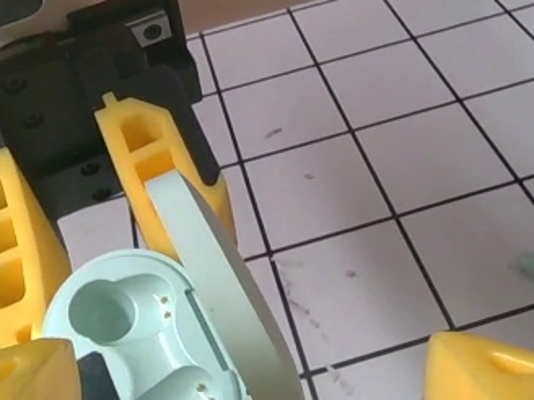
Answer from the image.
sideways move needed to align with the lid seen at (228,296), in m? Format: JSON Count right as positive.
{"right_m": -0.004}
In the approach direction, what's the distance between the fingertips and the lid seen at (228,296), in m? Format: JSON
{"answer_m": 0.022}
